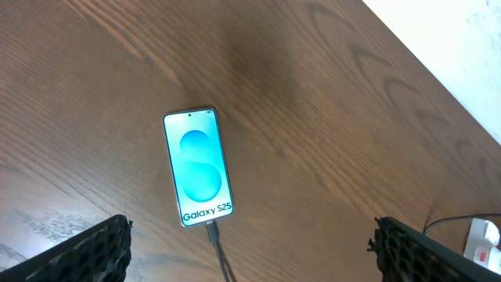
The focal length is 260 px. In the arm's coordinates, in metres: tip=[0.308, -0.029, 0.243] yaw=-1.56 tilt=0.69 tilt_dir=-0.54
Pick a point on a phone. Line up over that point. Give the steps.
Phone: pixel (204, 196)
Where the gripper would land: (172, 187)
Gap right in the image ≈ 0.040 m
Gap up in the image ≈ -0.011 m
Image right, in the arm's axes = (cos(yaw), sin(yaw)) = (cos(-1.56), sin(-1.56)) = (0.011, -1.000)
Image up, in the arm's axes = (-sin(yaw), cos(yaw)) = (1.000, 0.011)
Move = gap right × image right + gap up × image up = 0.040 × (0.011, -1.000) + (-0.011) × (1.000, 0.011) = (-0.011, -0.040) m
Target = tip + move = (0.308, -0.029) + (-0.011, -0.040) = (0.297, -0.069) m
Distance to move = √((-0.011)² + (-0.040)²) = 0.041 m
Lined up to begin with (within 0.02 m)? 0.041 ≥ 0.02, so no
